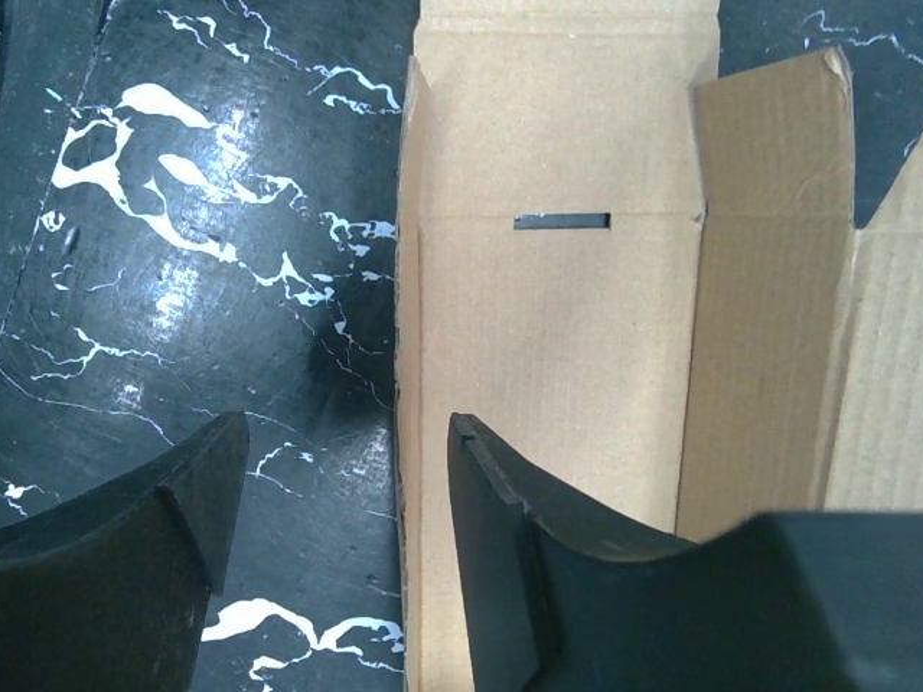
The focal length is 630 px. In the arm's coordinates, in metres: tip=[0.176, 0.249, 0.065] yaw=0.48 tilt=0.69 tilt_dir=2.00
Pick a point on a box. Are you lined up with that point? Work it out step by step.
Box: pixel (717, 352)
Where the gripper would land, going straight down: (342, 378)
Offset right in the picture ≈ 0.113 m
Offset up in the picture ≈ 0.010 m
Picture right, in the arm's axes = (cos(yaw), sin(yaw)) = (cos(0.48), sin(0.48)) = (0.887, 0.462)
Picture up, in the arm's axes = (-sin(yaw), cos(yaw)) = (-0.462, 0.887)
Move = offset right · picture right + offset up · picture up = 0.113 · (0.887, 0.462) + 0.010 · (-0.462, 0.887) = (0.096, 0.061) m
New position = tip + move = (0.176, 0.249) + (0.096, 0.061) = (0.272, 0.310) m
Distance to move = √(0.096² + 0.061²) = 0.114 m
Lined up (within 0.02 m)? 0.114 ≥ 0.02, so no
